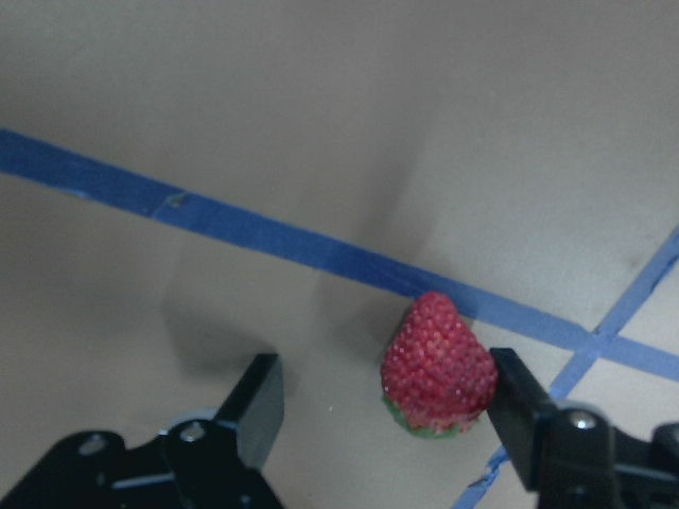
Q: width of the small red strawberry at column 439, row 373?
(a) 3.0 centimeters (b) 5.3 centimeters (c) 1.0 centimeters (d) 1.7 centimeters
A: (a) 3.0 centimeters
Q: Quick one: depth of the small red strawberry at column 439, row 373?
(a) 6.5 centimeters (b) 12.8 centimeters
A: (b) 12.8 centimeters
